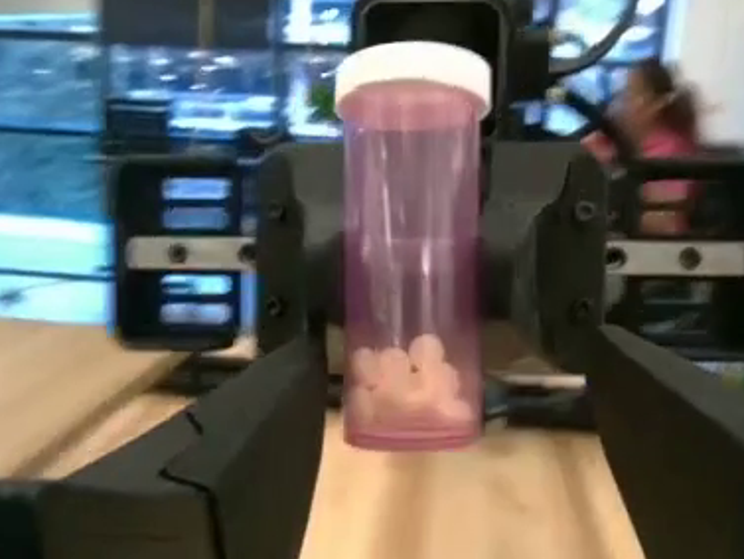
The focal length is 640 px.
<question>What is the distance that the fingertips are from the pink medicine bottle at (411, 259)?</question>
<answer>The pink medicine bottle at (411, 259) is 2.4 centimetres away.</answer>
